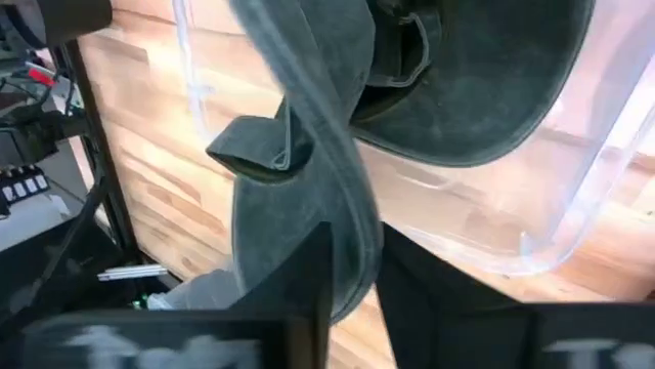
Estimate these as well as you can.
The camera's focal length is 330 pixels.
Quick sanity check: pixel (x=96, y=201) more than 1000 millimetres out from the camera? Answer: nope
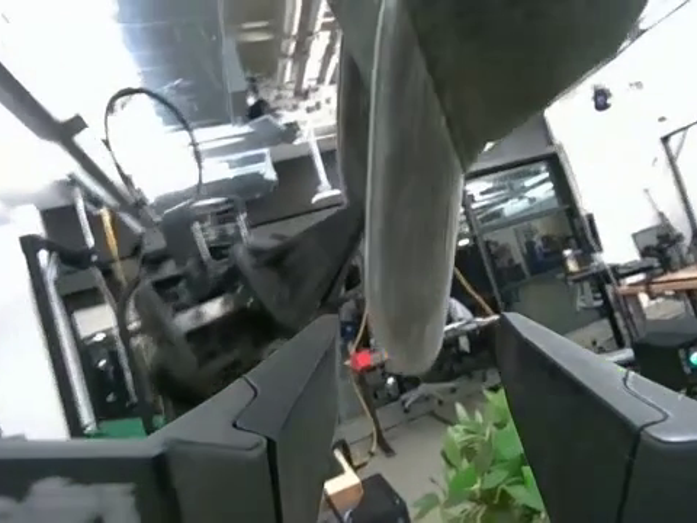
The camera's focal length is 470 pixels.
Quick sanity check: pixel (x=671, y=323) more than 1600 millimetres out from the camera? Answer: yep
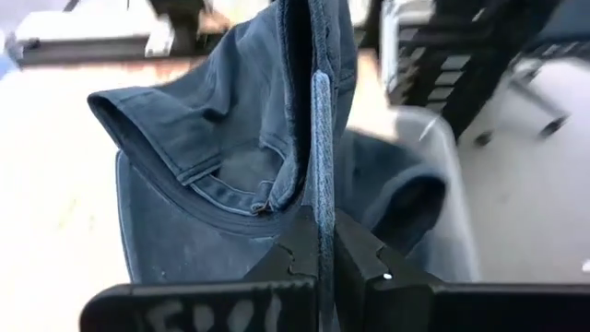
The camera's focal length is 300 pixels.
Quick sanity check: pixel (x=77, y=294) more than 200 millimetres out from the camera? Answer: yep
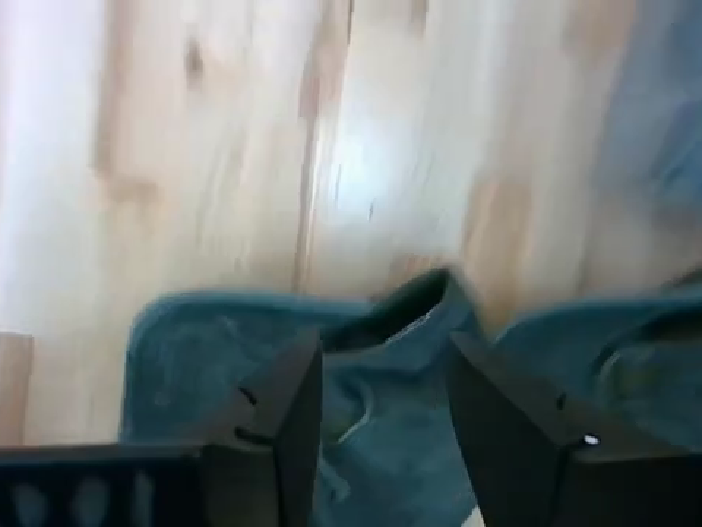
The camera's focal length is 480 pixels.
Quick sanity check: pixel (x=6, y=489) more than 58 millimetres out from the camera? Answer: nope
